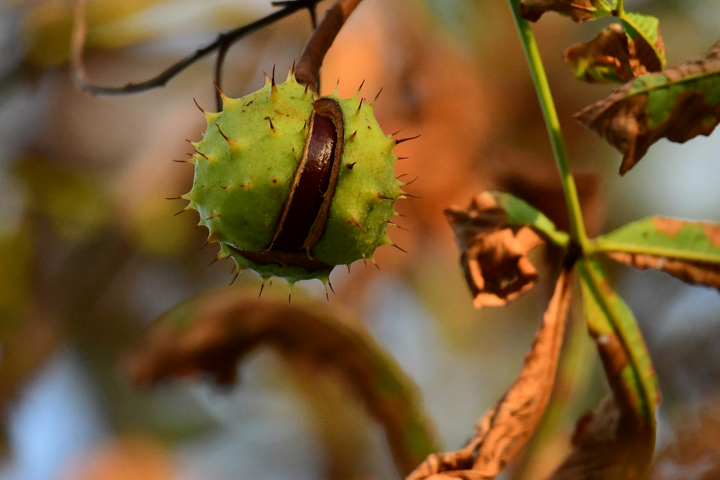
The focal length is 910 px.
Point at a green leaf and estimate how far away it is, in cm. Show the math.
Location: (619, 344)
Edge pixels: (584, 259), (653, 433)
Size in pixels = √((653 - 584)² + (433 - 259)²) = 187 px
True size ≈ 5.0 cm
Depth = focal length · true size / size in pixels = 910 · 5.0 / 187 = 24.3 cm
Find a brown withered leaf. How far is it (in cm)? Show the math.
Location: (493, 251)
Edge pixels: (473, 199), (511, 300)
Size in pixels = √((511 - 473)² + (300 - 199)²) = 108 px
True size ≈ 2.9 cm
Depth = focal length · true size / size in pixels = 910 · 2.9 / 108 = 24.4 cm
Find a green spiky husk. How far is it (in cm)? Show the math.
Location: (268, 175)
Edge pixels: (193, 155), (392, 207)
Size in pixels = √((392 - 193)² + (207 - 155)²) = 206 px
True size ≈ 4.7 cm
Depth = focal length · true size / size in pixels = 910 · 4.7 / 206 = 20.8 cm
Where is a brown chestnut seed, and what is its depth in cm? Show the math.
Location: (312, 181)
Edge pixels: (293, 249), (334, 102)
Size in pixels = √((334 - 293)² + (249 - 102)²) = 153 px
True size ≈ 3.5 cm
Depth = focal length · true size / size in pixels = 910 · 3.5 / 153 = 20.8 cm
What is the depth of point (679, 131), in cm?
20.6
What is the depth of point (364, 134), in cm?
21.1
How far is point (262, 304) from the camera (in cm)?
30.8
